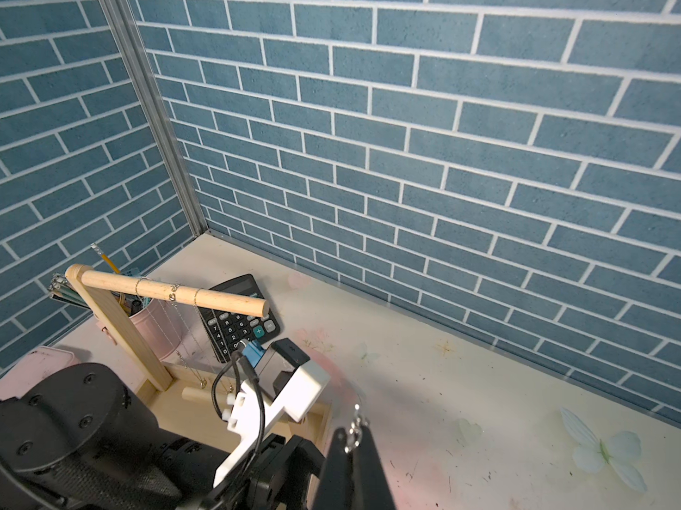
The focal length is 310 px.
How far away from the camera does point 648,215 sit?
36.7 cm

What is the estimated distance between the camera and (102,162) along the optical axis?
637mm

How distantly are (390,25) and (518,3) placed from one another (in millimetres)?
140

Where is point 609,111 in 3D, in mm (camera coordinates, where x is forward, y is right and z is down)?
(334, 289, -144)

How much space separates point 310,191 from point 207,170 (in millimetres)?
291

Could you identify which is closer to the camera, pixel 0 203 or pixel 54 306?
pixel 0 203

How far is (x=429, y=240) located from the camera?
0.539m

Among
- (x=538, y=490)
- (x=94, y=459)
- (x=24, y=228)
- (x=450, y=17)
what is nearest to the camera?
(x=94, y=459)

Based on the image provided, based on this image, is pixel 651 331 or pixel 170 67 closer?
pixel 651 331

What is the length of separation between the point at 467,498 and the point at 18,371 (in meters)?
0.727

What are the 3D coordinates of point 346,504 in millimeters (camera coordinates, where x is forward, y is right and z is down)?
(65, 1, 50)

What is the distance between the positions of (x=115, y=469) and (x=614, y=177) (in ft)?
1.739

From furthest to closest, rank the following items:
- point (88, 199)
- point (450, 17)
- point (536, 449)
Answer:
point (88, 199) → point (536, 449) → point (450, 17)

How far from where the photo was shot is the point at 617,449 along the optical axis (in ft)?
1.487

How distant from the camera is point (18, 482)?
0.543 ft

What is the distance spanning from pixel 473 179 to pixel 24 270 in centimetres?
79.0

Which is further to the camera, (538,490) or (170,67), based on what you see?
(170,67)

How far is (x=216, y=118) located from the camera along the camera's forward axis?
2.069 feet

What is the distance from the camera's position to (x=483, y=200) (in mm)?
453

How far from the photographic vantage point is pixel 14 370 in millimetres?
522

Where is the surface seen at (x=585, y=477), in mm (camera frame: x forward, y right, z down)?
(429, 348, 294)

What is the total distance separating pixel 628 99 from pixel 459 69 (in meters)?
0.175

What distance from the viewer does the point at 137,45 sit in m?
0.615
